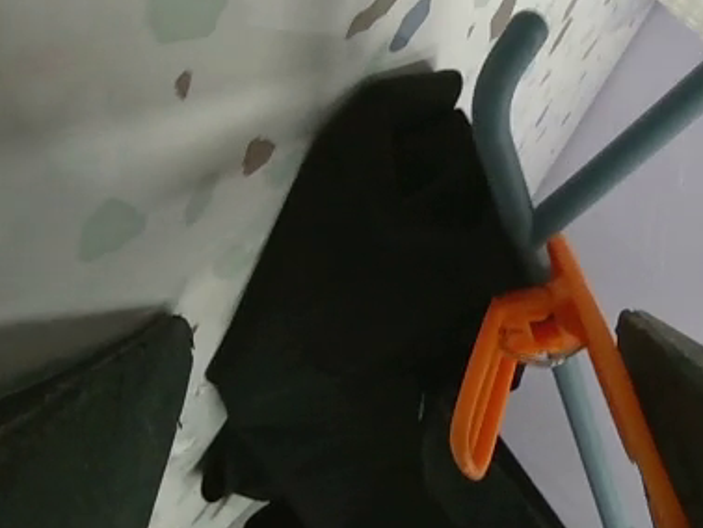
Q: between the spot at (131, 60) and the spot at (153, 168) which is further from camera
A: The spot at (153, 168).
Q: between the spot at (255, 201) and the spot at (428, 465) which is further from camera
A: The spot at (428, 465).
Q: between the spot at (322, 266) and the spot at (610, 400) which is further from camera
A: The spot at (322, 266).
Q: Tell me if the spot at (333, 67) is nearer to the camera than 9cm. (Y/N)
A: N.
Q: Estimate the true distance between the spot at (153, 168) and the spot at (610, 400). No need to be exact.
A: 9cm.
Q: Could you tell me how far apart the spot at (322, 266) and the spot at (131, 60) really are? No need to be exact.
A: 8cm.
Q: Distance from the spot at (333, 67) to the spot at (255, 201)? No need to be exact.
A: 3cm.
